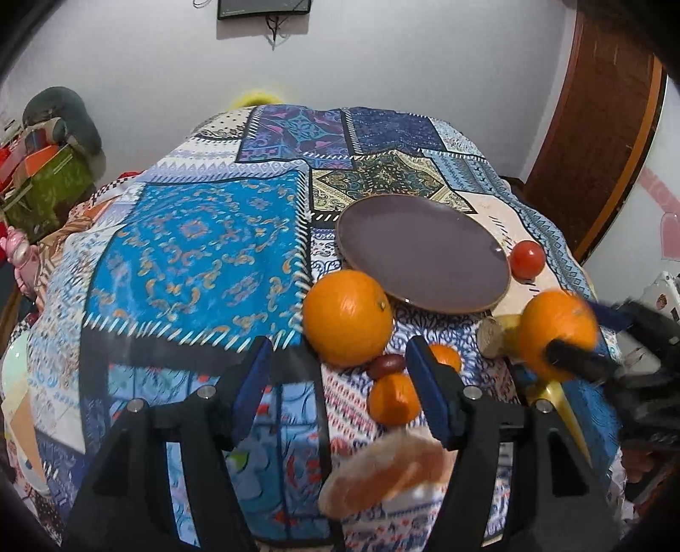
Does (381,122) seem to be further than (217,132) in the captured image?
Yes

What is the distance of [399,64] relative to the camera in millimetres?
998

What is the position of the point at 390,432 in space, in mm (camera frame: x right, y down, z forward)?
(34, 108, 152)

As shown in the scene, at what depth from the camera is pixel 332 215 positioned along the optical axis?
0.315 meters

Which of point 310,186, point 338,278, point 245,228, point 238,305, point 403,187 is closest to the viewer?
point 338,278

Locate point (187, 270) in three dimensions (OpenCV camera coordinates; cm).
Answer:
(-14.0, -0.3, 20.9)

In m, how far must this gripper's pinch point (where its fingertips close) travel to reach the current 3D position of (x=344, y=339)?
0.027

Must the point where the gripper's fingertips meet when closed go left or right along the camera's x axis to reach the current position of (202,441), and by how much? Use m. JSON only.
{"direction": "left", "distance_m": 0.036}

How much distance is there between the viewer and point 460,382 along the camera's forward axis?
0.080m

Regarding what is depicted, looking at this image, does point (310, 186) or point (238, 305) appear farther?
point (310, 186)

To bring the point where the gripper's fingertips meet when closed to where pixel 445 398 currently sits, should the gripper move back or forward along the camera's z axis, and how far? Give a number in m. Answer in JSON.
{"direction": "back", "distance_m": 0.058}

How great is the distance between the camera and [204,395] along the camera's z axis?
0.069 meters

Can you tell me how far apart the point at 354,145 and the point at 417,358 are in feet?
1.501

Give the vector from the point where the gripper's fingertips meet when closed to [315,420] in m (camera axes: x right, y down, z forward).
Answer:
(-0.016, 0.060, 0.019)

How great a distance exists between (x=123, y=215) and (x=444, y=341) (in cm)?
41.3

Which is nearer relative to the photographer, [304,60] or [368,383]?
[368,383]

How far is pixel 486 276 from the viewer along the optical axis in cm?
24.4

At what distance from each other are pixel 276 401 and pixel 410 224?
0.242 metres

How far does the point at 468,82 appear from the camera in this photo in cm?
111.2

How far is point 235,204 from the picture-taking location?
30.3 centimetres

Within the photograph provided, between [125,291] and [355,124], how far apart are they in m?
0.528

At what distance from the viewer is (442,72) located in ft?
3.460

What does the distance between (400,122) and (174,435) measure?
2.048ft

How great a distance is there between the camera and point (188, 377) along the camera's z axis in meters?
0.151

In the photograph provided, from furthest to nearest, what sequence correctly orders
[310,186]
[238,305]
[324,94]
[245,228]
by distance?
1. [324,94]
2. [310,186]
3. [245,228]
4. [238,305]

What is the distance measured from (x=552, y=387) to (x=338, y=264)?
0.745 ft

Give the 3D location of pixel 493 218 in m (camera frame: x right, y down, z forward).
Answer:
(0.225, -0.081, 0.336)
